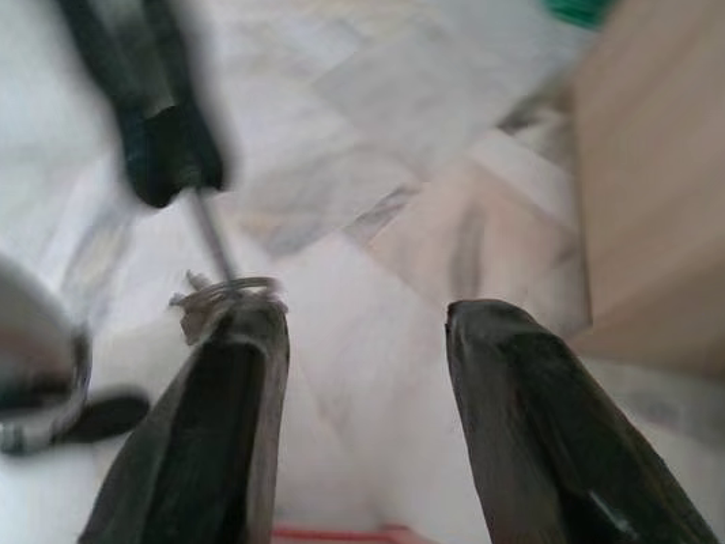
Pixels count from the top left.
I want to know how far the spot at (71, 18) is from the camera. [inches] Around 5.3 in.
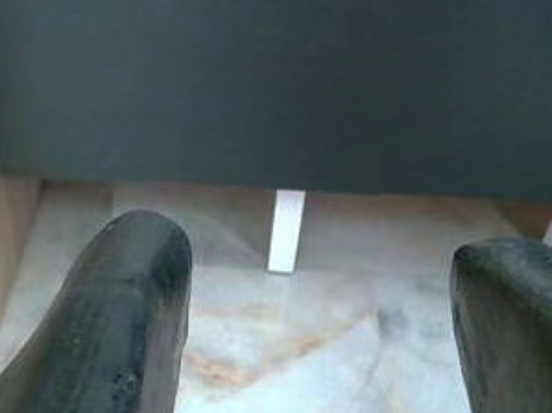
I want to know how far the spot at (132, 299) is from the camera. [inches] Around 2.9 in.
